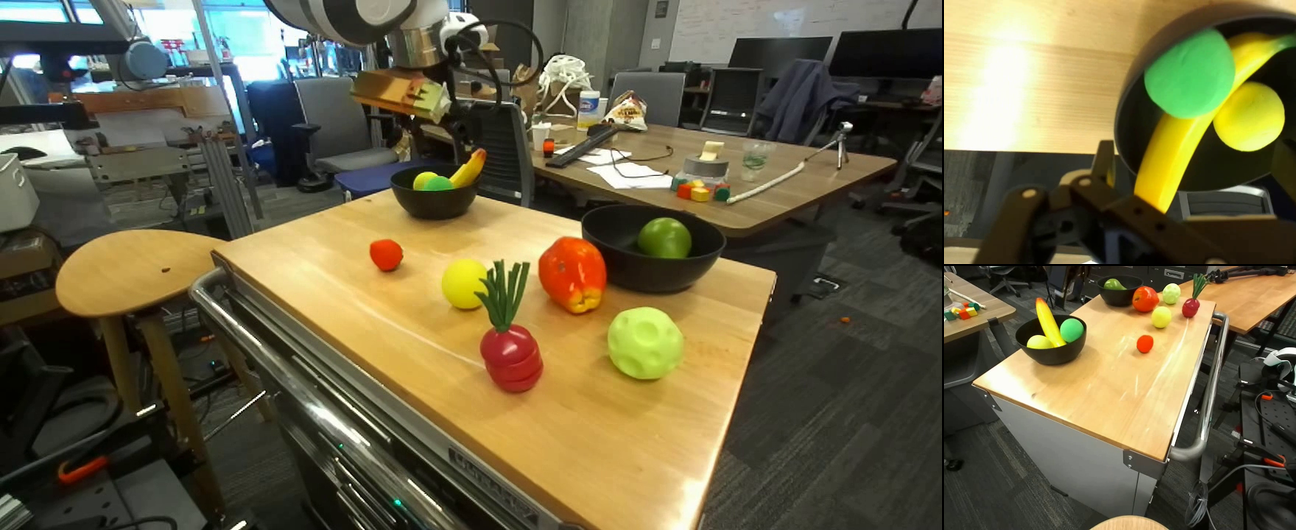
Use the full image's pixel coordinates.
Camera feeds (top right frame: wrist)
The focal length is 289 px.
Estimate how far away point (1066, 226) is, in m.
0.116
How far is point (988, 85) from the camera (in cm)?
23.6
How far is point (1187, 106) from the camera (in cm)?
19.7
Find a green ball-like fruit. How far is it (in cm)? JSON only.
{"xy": [1191, 75], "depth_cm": 18.4}
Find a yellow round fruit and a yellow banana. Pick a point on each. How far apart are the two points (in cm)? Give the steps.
Yellow round fruit: pixel (1250, 115), depth ≈ 22.1 cm
Yellow banana: pixel (1167, 158), depth ≈ 21.9 cm
Offset across the image ≈ 7.1 cm
Depth offset = 22.1 - 21.9 = 0.2 cm
Distance = √(offset across the image² + depth offset²) = √(7.1² + 0.2²) = 7.1 cm
